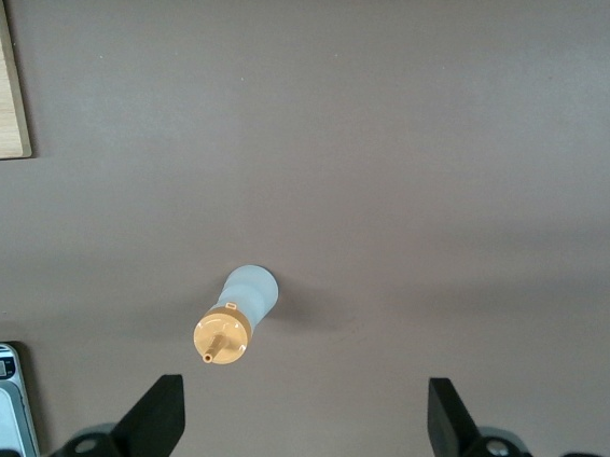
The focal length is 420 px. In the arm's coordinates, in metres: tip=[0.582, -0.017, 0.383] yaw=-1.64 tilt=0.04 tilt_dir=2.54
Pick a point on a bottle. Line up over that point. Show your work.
Bottle: pixel (234, 317)
Spot straight below the gripper: (331, 235)
Offset right in the picture ~ -0.090 m
Offset up in the picture ~ -0.054 m
Picture right, in the arm's axes = (cos(yaw), sin(yaw)) = (cos(-1.64), sin(-1.64)) = (-0.069, -0.998)
Picture up, in the arm's axes = (-sin(yaw), cos(yaw)) = (0.998, -0.069)
Move = offset right * picture right + offset up * picture up = -0.090 * (-0.069, -0.998) + (-0.054) * (0.998, -0.069) = (-0.048, 0.094) m
Target = tip + move = (0.582, -0.017) + (-0.048, 0.094) = (0.534, 0.077) m
Length of the move = sqrt((-0.048)**2 + 0.094**2) = 0.106 m
Already lined up (within 0.02 m)? 0.106 >= 0.02, so no
